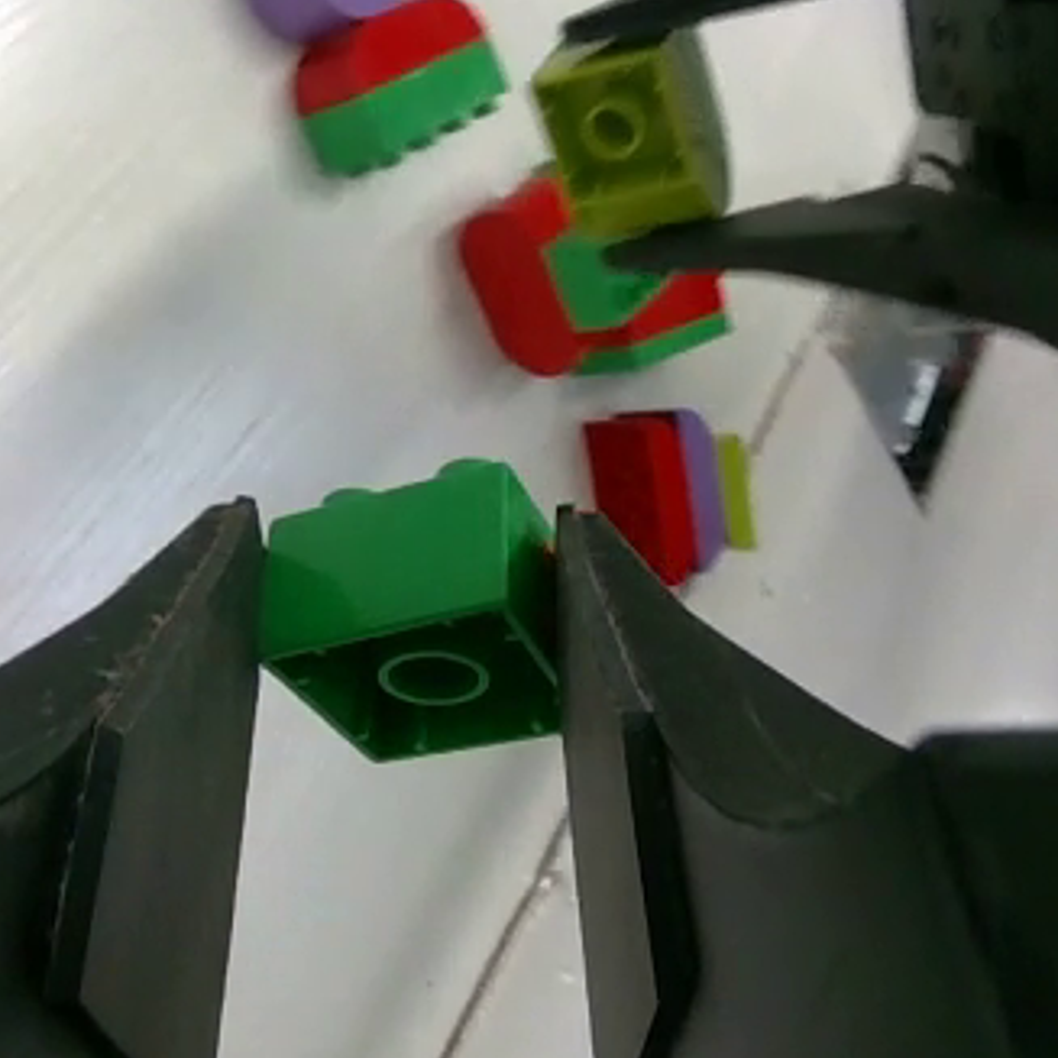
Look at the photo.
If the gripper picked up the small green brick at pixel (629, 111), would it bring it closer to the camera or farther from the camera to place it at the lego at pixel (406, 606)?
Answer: Closer.
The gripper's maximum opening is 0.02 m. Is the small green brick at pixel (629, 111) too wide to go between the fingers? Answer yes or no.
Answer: Yes.
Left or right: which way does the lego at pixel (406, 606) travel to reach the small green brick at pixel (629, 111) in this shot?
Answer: Right.
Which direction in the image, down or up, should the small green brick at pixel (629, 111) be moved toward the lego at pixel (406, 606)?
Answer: Down.
